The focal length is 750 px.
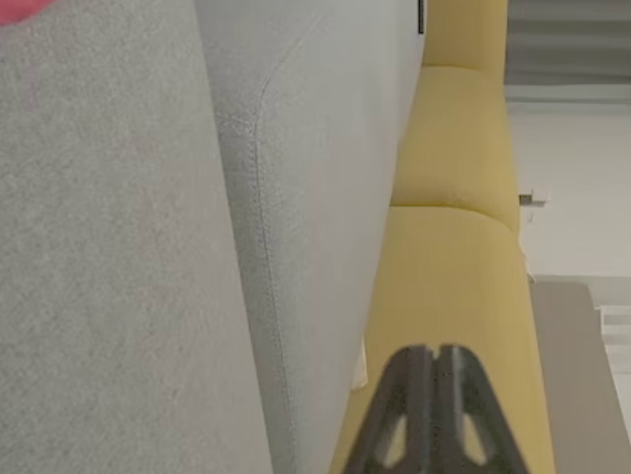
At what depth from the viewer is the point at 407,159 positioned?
203.7 cm

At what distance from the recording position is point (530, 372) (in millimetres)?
1290

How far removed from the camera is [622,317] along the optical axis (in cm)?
211.4

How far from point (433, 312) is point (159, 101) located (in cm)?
112.9

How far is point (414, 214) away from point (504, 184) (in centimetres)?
34.2

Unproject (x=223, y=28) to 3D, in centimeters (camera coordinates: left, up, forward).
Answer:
(8.4, 19.8, 75.3)

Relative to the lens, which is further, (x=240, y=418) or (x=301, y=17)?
(x=301, y=17)

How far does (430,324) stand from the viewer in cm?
135.0

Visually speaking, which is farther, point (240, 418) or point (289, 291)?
point (289, 291)

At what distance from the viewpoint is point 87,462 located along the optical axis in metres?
0.255

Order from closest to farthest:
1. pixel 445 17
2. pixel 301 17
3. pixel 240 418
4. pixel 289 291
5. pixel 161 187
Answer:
pixel 161 187, pixel 240 418, pixel 289 291, pixel 301 17, pixel 445 17

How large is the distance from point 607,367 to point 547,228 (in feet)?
2.467

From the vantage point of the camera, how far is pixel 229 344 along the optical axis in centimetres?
42.6

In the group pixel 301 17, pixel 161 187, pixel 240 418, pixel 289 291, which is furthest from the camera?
pixel 301 17

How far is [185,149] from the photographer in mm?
355

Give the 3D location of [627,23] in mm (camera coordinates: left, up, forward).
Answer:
(-1574, 1085, 3673)

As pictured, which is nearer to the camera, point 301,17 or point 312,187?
point 312,187

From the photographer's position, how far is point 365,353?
4.079 ft

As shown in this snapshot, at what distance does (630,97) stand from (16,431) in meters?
3.854

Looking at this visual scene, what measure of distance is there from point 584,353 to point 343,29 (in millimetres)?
1151

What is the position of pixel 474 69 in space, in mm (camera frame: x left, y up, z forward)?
(-621, 648, 2896)

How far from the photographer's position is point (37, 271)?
0.231 metres

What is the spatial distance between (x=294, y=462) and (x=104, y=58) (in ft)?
2.061
